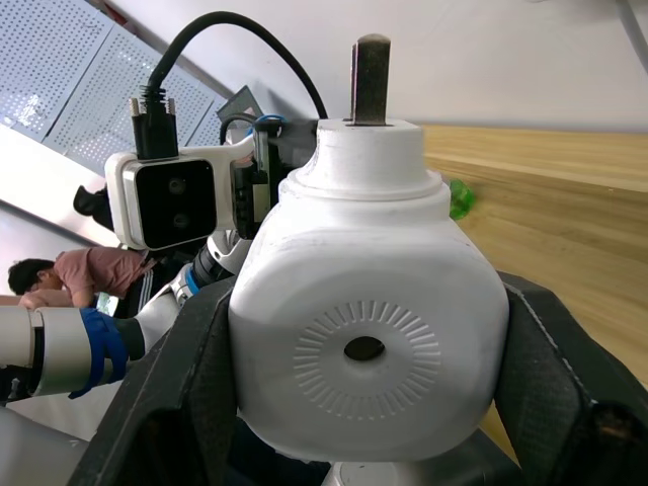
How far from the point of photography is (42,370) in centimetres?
28.4

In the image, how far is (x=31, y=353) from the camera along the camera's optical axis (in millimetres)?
281

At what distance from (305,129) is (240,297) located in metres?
0.142

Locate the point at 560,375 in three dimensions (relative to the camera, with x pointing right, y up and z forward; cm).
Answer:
(3.8, -2.2, 6.2)

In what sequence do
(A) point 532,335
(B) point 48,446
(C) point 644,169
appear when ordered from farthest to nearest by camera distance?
(C) point 644,169 → (B) point 48,446 → (A) point 532,335

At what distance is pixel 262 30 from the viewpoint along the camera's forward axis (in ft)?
0.825

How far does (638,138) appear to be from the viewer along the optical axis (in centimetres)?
35.7

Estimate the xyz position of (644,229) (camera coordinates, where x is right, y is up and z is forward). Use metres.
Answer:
(0.260, 0.009, 0.314)

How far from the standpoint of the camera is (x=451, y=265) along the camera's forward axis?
7.3 cm

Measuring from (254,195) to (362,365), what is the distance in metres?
0.137

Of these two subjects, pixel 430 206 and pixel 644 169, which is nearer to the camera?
pixel 430 206

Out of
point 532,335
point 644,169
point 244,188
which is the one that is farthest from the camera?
point 644,169

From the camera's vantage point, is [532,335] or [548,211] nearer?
[532,335]

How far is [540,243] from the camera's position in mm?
381

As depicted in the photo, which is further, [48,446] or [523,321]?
[48,446]

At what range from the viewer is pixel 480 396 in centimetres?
8.2

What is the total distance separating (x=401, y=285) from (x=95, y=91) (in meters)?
1.305

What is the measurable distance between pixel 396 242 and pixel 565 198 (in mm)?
386

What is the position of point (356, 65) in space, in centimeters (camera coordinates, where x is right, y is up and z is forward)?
(0.7, 3.5, 7.9)

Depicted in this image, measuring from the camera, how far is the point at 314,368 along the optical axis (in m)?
0.081

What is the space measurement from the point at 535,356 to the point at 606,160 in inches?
15.43

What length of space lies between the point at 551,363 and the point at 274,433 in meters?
0.057

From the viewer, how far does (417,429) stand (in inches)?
3.39
